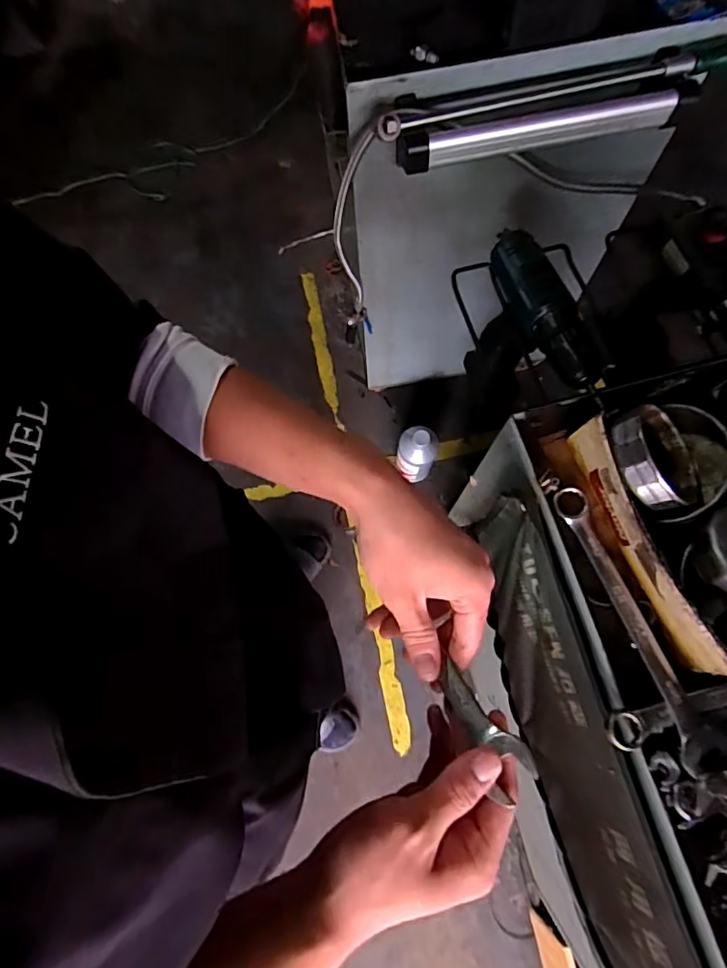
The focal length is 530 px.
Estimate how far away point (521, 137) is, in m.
0.62
